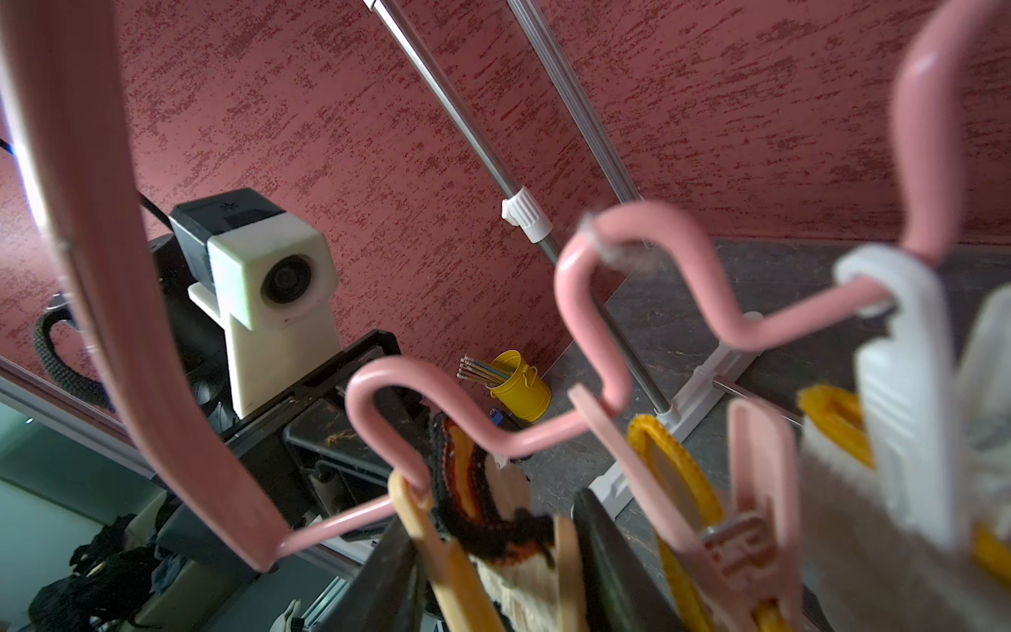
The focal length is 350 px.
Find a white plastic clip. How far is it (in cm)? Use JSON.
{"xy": [521, 209], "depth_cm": 36.0}
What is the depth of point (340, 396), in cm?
16.0
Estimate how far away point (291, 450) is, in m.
0.142
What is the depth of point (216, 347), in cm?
19.1
